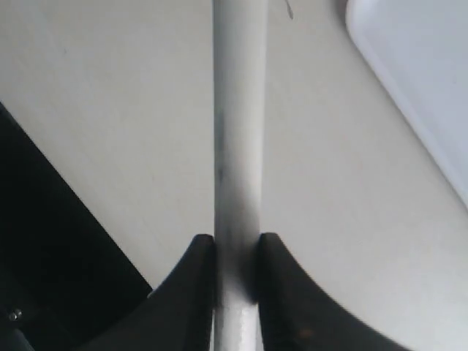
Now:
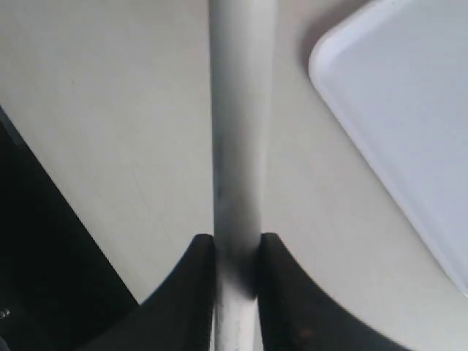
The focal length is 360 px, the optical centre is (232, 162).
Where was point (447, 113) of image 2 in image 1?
out of view
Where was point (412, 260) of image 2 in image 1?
[462, 237]
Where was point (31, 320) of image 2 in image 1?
[48, 314]
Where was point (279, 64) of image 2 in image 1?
[307, 18]
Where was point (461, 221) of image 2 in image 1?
out of view
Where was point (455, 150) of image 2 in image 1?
out of view
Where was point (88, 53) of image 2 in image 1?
[81, 17]
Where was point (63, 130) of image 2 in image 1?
[61, 109]
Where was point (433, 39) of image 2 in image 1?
out of view
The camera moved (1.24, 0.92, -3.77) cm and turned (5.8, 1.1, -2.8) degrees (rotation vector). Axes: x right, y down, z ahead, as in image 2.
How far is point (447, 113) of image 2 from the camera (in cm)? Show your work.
Match in image 1: out of view, so can't triangulate
Depth ≈ 29.1 cm
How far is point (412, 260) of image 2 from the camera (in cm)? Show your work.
Match in image 1: (462, 237)
Lens distortion: small
With the camera's turn undone = (462, 237) rotated by (-5.8, -1.1, 2.8) degrees = (454, 286)
Parallax in x = 454 - 412 = 42 px
Pixels from centre = 454 - 232 = 222 px
Depth = (focal length * move right - pixels from centre * move ahead) / parallax = (360 * 1.24 - 222 * (-3.77)) / 42 = (446.4 - (-836.94)) / 42 = 1283.34 / 42 = 30.6 cm
